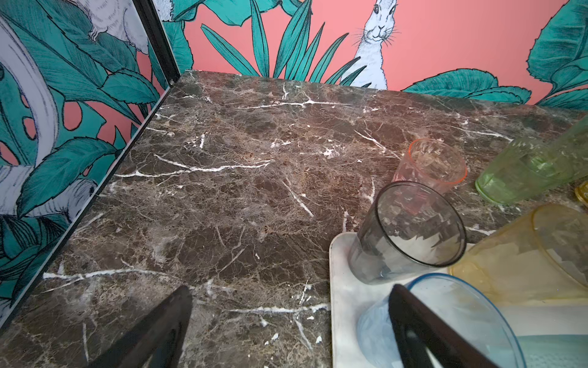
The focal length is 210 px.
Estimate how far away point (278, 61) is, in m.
0.553
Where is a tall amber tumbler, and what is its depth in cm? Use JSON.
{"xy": [527, 263], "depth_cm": 20.5}
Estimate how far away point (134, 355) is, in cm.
6.2
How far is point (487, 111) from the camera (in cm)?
53.2
